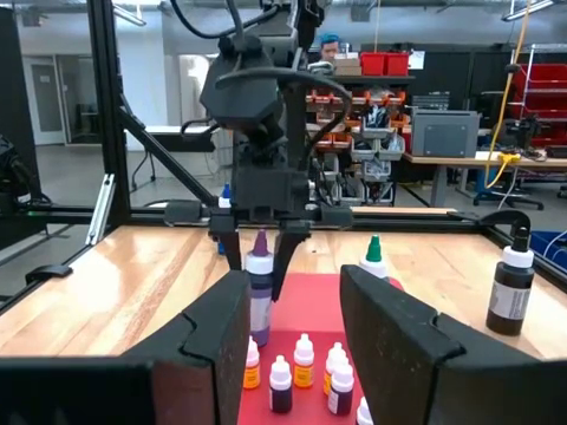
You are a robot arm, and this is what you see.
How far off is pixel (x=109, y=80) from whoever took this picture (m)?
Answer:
0.681 metres.
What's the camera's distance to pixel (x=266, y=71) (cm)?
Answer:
About 29.8 centimetres from the camera.
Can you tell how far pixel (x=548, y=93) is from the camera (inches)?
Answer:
Depth: 131.7 inches.
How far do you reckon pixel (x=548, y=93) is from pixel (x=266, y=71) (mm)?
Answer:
Estimated: 3896 millimetres.
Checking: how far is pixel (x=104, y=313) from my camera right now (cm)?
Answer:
Estimated at 44.2 centimetres.
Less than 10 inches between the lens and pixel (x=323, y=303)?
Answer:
Nope.
